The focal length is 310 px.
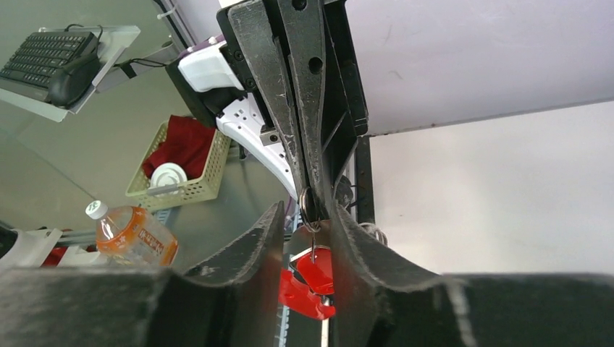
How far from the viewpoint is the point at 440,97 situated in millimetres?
732

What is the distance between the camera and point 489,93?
71.2 cm

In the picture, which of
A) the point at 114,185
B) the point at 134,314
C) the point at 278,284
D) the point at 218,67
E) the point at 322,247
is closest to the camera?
the point at 134,314

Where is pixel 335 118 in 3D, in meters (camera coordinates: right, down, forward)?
(0.016, -0.034, 0.191)

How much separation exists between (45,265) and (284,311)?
655 mm

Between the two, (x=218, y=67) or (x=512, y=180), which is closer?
(x=218, y=67)

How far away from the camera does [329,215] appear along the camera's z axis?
0.504ft

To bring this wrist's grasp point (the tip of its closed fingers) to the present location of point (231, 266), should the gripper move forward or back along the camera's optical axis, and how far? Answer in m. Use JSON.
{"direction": "back", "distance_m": 0.074}

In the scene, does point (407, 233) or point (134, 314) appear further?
point (407, 233)

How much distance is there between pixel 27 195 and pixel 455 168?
1.875m

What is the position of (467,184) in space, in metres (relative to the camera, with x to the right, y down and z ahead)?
(0.305, 0.021, 0.601)

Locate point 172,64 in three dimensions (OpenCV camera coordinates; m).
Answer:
(-0.213, -0.170, 0.484)

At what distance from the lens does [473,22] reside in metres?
0.601

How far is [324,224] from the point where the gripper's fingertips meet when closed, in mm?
13

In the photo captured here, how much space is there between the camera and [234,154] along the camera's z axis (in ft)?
2.824

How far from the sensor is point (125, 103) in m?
1.041

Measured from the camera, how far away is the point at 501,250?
1.651 feet

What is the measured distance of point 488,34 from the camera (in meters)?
0.614

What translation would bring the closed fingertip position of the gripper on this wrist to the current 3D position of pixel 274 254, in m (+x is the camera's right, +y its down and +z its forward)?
(-0.009, 0.008, -0.052)

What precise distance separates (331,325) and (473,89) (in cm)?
59.1

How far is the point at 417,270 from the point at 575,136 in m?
0.730

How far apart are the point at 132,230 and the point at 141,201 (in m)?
0.198

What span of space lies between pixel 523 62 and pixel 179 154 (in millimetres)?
833

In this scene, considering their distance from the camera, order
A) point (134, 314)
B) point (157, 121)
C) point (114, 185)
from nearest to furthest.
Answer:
1. point (134, 314)
2. point (157, 121)
3. point (114, 185)

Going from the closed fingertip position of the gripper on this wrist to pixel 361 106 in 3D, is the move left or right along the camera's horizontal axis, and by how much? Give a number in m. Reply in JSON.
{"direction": "right", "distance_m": 0.035}

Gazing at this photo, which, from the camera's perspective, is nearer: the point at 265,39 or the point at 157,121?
the point at 265,39

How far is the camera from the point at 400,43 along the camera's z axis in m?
0.644
